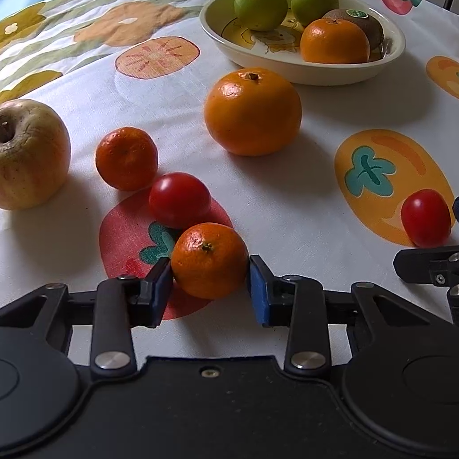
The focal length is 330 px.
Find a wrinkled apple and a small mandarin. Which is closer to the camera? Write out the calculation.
Wrinkled apple: pixel (17, 154), depth ≈ 16.3 cm
Small mandarin: pixel (210, 261), depth ≈ 13.5 cm
Comparison: 13.5 < 16.3
Answer: small mandarin
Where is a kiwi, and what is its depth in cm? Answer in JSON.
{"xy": [368, 21], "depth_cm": 25.6}
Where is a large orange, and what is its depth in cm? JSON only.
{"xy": [253, 110], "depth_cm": 18.5}
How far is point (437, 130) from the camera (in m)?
0.223
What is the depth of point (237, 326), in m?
0.151
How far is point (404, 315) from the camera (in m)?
0.078
